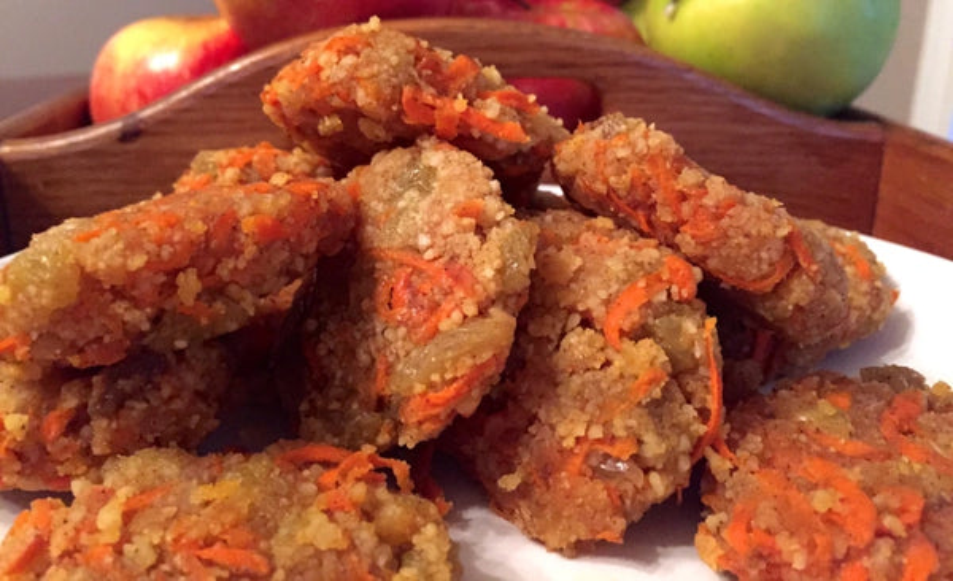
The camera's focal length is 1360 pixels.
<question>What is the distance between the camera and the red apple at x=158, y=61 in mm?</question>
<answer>593</answer>
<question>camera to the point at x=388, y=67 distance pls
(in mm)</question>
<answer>370</answer>
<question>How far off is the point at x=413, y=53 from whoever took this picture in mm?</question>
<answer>375</answer>
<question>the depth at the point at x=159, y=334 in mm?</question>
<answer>349</answer>
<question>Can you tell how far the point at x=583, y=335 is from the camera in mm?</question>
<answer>357</answer>
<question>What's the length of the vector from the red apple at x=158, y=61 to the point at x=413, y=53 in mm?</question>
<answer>253</answer>
